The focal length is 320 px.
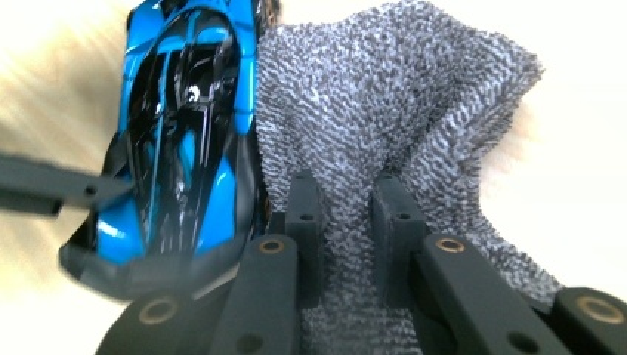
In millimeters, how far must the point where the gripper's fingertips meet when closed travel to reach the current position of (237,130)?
44

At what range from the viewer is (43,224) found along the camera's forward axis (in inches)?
5.98

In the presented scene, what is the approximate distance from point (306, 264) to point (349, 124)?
3.7cm

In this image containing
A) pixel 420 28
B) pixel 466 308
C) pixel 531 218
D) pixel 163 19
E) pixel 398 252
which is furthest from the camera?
pixel 163 19

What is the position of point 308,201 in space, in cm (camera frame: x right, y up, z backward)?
(-0.1, -0.6, -7.7)

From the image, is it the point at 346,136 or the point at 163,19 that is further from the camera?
the point at 163,19

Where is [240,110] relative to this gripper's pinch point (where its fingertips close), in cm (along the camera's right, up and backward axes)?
(-3.5, 3.3, -0.5)

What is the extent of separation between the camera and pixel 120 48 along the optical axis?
6.99 inches

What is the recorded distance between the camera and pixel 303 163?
93mm

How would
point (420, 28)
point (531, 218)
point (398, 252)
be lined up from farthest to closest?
point (531, 218)
point (420, 28)
point (398, 252)

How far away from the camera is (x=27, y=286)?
144mm

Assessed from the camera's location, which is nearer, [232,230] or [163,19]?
[232,230]

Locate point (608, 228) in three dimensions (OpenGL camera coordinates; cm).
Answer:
(9.9, -1.7, -10.7)

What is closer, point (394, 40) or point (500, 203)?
point (394, 40)

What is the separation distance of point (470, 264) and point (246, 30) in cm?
11.8

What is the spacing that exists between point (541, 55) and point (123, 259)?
0.575 ft

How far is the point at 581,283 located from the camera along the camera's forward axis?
0.104 m

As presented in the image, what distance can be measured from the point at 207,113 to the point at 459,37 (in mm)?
85

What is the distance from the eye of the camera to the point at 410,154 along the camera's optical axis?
0.092 meters

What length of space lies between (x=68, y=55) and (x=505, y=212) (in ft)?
0.775

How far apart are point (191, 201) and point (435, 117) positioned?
0.081 metres

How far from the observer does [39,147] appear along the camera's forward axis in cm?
16.7

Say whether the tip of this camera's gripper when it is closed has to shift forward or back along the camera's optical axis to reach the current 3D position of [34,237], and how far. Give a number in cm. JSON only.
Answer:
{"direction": "forward", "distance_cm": 3.8}

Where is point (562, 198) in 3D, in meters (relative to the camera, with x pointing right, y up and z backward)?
(0.088, -0.007, -0.112)

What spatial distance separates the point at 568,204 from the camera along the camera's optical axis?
0.365ft

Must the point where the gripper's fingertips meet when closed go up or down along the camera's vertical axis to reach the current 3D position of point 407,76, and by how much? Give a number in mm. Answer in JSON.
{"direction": "up", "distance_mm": 36}

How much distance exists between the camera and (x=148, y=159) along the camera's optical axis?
114 mm
